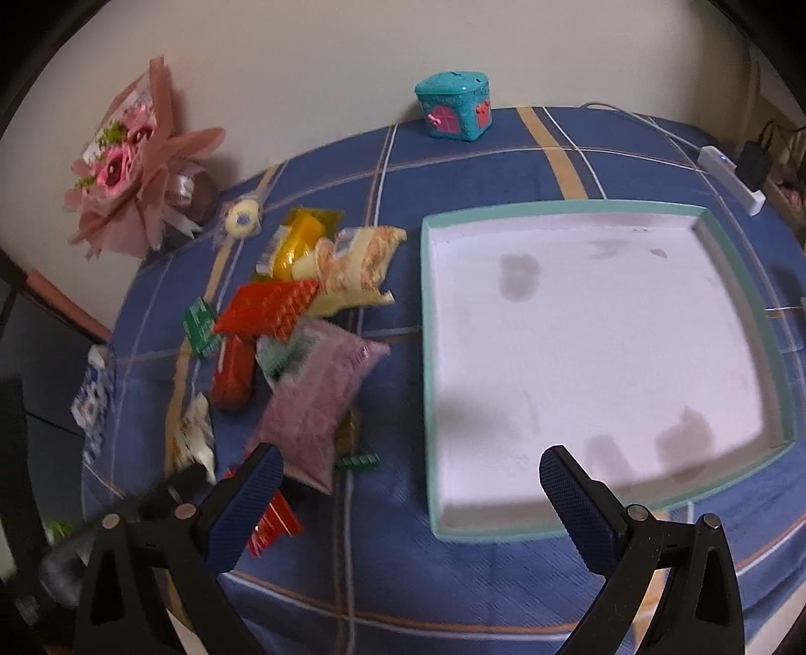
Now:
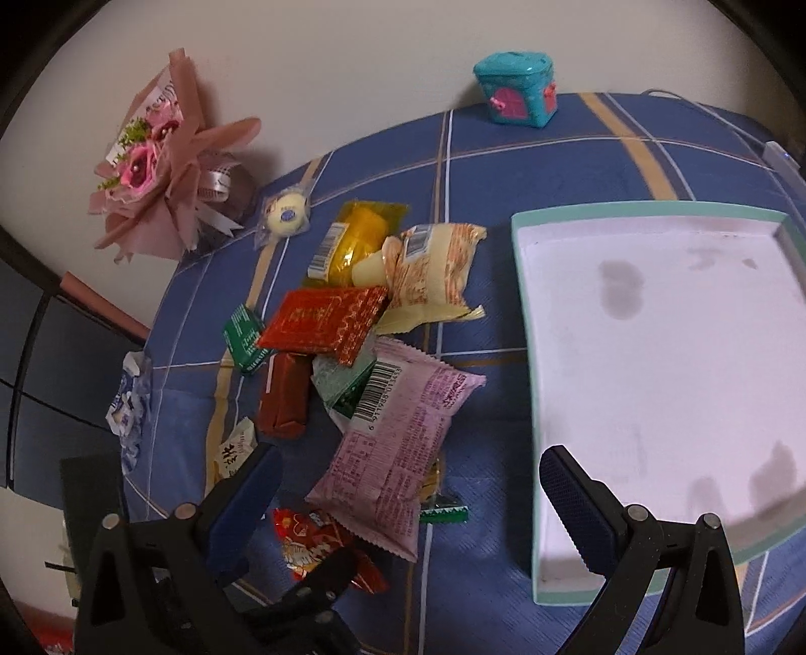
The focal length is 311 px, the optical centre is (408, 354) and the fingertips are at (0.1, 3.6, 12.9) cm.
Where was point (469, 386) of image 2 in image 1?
[374, 352]
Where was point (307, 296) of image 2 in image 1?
[254, 288]
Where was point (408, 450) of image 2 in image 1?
[322, 398]
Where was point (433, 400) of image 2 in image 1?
[343, 361]
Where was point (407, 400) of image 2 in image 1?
[324, 361]
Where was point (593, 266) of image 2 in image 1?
[495, 258]
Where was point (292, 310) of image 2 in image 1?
[242, 300]
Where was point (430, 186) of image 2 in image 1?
[366, 194]
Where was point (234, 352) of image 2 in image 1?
[192, 339]
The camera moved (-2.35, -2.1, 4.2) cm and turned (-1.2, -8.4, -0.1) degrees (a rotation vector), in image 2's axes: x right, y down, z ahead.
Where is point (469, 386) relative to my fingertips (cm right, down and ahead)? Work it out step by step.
In image 1: (374, 352)
Lens distortion: small
With the camera's turn undone = (374, 352) rotated by (1.2, 8.4, 0.1) degrees = (420, 345)
Parallax in x = 420 - 469 = -49 px
Pixels from centre = 420 - 408 = 12 px
Depth = (focal length * move right - pixels from centre * move ahead) / parallax = (311 * (-2.35) - 12 * 4.2) / (-49) = (-730.85 - 50.4) / (-49) = -781.25 / (-49) = 15.9 cm
Right of the camera = (x - centre x) * depth / focal length = (469 - 408) * 15.9 / 311 = 3.1 cm
Down from the camera = (y - centre y) * depth / focal length = (386 - 354) * 15.9 / 311 = 1.6 cm
Offset = (right, down, depth) - fingertips = (3.1, 1.6, 15.9) - (0.1, 3.6, 12.9) = (3.0, -2.0, 3.0) cm
Is that point where the fingertips would close? no
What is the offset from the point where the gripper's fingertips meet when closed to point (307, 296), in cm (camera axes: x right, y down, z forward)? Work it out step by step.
In image 1: (254, 288)
Lens distortion: too large to triangulate
Depth by eye ~ 24.3 cm
Right of the camera ~ -8.3 cm
Down from the camera ~ -4.8 cm
Offset = (right, down, depth) - fingertips = (-8.3, -4.8, 24.3) - (0.1, 3.6, 12.9) = (-8.4, -8.4, 11.4) cm
Is that point where the fingertips would close? no
